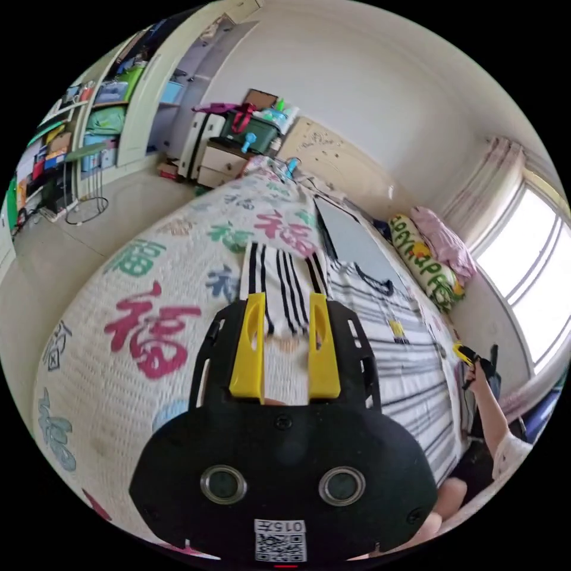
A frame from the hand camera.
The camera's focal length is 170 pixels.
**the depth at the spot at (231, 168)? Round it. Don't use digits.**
one hundred twenty-one centimetres

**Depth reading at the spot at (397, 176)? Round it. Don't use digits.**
one hundred fifty-seven centimetres

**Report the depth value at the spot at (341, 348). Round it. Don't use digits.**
eight centimetres

